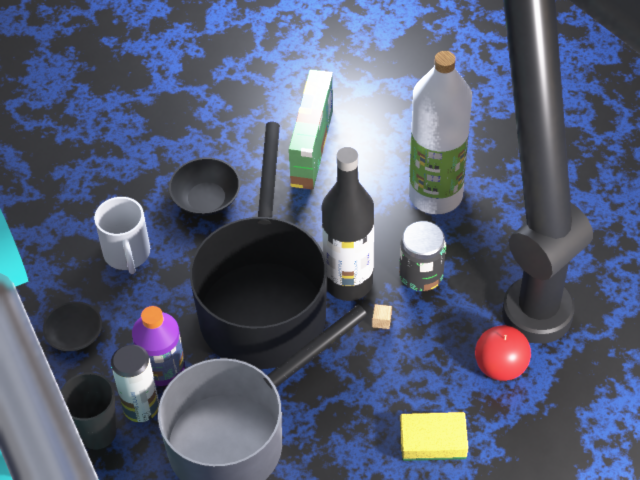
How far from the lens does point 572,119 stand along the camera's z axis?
7.845ft

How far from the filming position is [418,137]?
215.3 cm

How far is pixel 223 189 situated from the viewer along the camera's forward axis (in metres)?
2.312

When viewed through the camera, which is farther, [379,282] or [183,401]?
[379,282]

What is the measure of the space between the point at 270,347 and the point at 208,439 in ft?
0.521

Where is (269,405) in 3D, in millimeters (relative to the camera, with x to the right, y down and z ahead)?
(-72, 238, 2044)

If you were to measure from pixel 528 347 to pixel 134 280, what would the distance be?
0.617 metres

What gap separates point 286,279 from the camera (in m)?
2.203

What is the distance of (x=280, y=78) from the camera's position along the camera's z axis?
246.2 cm

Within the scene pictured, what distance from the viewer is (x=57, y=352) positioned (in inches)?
84.12

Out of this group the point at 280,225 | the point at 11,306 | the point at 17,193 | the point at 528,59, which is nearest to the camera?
the point at 11,306

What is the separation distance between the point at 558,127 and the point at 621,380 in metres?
0.453

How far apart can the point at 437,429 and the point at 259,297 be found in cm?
36.0

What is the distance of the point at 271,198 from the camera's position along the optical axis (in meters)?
2.154

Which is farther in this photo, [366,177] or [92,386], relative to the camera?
[366,177]

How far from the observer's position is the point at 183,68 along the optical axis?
2.481 metres

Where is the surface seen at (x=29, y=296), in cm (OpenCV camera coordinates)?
(-44.9, 8.7, 219.9)

